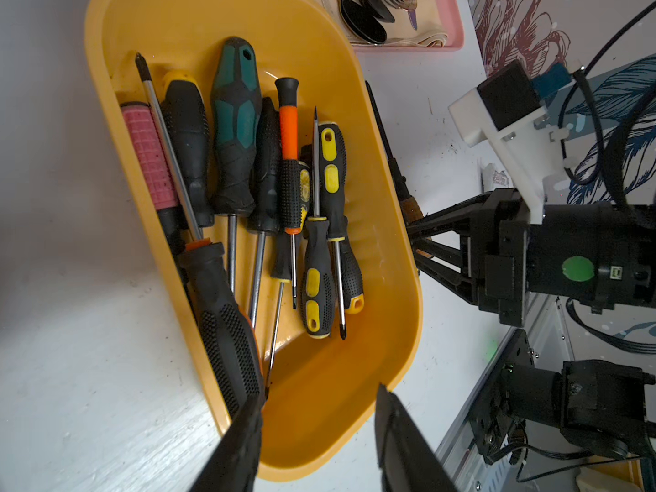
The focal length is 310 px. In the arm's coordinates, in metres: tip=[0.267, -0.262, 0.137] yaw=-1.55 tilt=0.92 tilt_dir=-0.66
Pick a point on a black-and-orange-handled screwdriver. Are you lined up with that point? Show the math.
Black-and-orange-handled screwdriver: pixel (225, 330)
Where the gripper would land if it went straight down: (215, 363)
Gap right in the image ~ 0.004 m
Gap up in the image ~ 0.015 m
Image right, in the arm's axes = (cos(yaw), sin(yaw)) = (cos(-1.55), sin(-1.55)) = (0.021, -1.000)
Image up, in the arm's axes = (-sin(yaw), cos(yaw)) = (1.000, 0.021)
Move = gap right * image right + gap up * image up = 0.004 * (0.021, -1.000) + 0.015 * (1.000, 0.021) = (0.015, -0.004) m
Goal = tip + move = (0.267, -0.262) + (0.015, -0.004) = (0.282, -0.266) m
Distance to move = sqrt(0.015**2 + (-0.004)**2) = 0.016 m
Lined up (within 0.02 m)? 0.016 < 0.02, so yes
